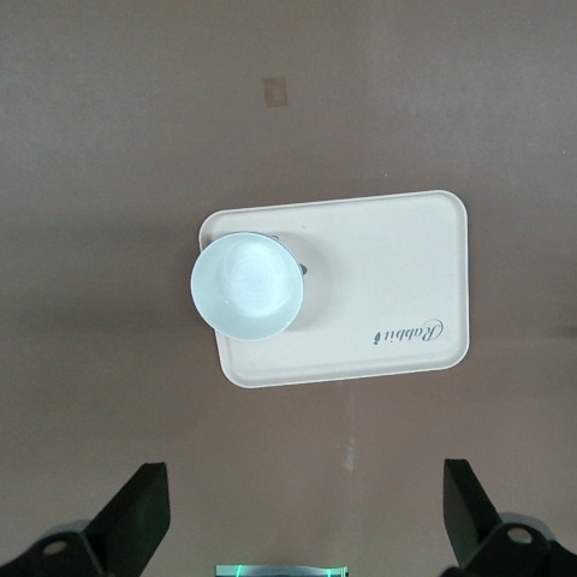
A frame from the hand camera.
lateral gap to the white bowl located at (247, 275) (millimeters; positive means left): 94
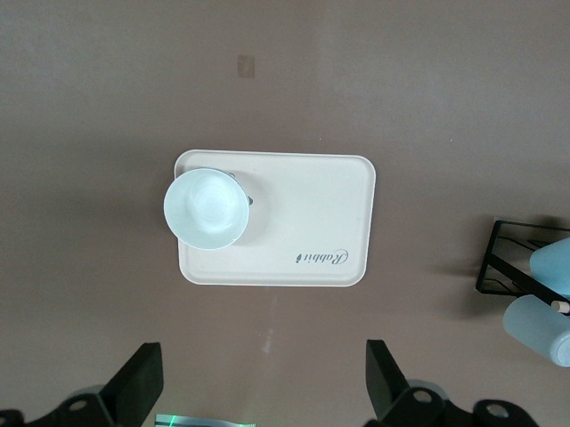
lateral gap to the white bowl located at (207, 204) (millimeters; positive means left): 113
